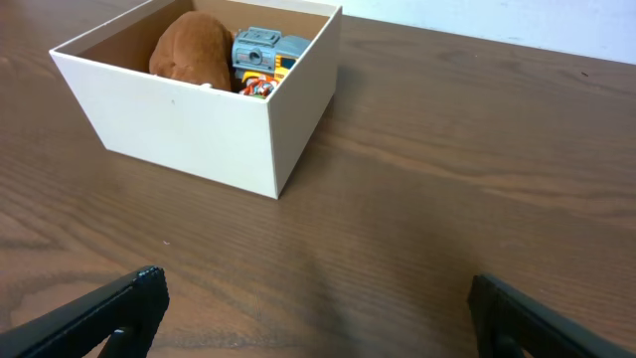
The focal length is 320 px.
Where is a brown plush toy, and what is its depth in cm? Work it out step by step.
Position in the image: (191, 59)
Edge pixels: (159, 39), (231, 54)
Size in the image = sqrt((231 - 159)**2 + (54 - 39)**2) = 74 px
Actual size ~ 7.1 cm
Depth = focal length * actual size / size in the image = 320 * 7.1 / 74 = 30.7 cm
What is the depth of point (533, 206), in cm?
28.8
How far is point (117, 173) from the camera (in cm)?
29.9
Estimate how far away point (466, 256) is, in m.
0.25
